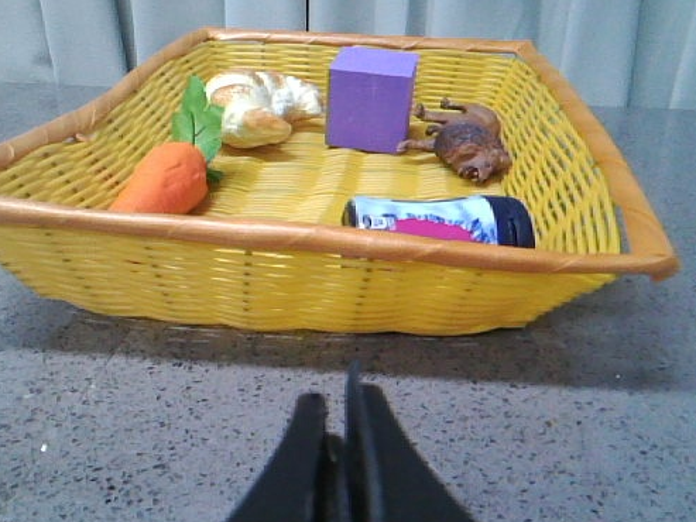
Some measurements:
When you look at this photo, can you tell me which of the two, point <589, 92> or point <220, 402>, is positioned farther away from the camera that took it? point <589, 92>
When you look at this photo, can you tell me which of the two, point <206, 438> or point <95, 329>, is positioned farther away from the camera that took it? point <95, 329>
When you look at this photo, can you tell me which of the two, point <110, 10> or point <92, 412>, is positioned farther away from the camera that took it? point <110, 10>
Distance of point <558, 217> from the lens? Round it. 0.35 m
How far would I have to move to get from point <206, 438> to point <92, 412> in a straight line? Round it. 0.05 m
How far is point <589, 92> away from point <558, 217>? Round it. 0.45 m
